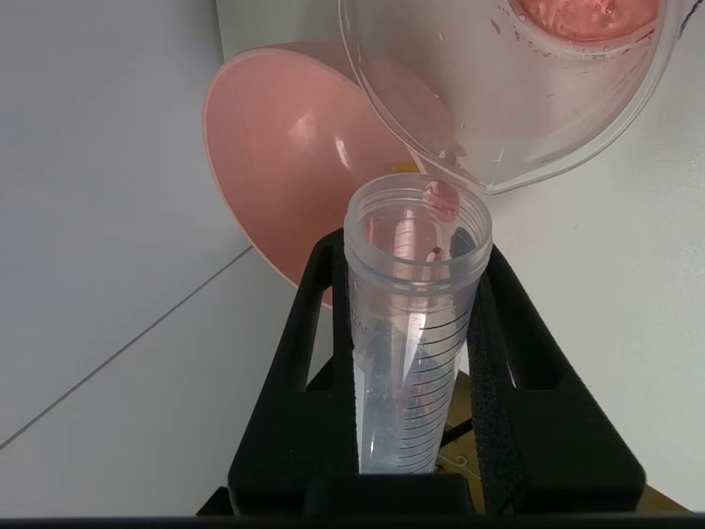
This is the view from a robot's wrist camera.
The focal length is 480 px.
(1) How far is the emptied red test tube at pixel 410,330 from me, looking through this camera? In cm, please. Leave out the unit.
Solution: 10.7
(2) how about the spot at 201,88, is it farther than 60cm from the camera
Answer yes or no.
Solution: No
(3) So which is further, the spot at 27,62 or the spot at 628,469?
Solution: spot at 27,62
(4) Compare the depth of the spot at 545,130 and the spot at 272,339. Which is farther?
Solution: spot at 272,339
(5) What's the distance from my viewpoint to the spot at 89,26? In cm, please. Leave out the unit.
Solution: 24.4
